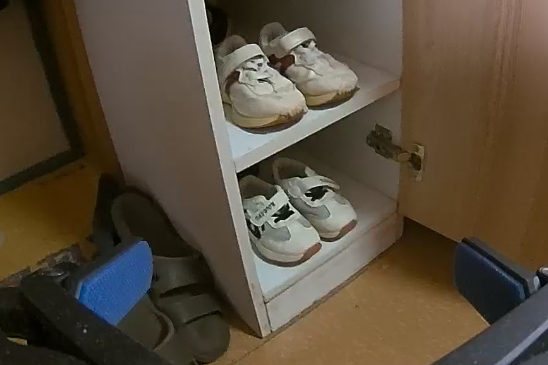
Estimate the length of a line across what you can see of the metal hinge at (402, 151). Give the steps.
True size ~ 9.4 cm
Edge pixels: (372, 130), (423, 166)
Size in pixels = sqrt((423 - 372)**2 + (166 - 130)**2) = 62 px
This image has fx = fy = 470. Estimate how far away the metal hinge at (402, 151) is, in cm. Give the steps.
Distance from the camera = focal length * true size / size in pixels = 470 * 9.4 / 62 = 71.3 cm
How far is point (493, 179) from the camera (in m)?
0.56
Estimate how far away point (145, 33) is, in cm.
49.2
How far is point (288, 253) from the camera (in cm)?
61.8
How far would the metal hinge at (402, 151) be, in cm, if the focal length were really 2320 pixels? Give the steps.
Distance from the camera = focal length * true size / size in pixels = 2320 * 9.4 / 62 = 351.7 cm
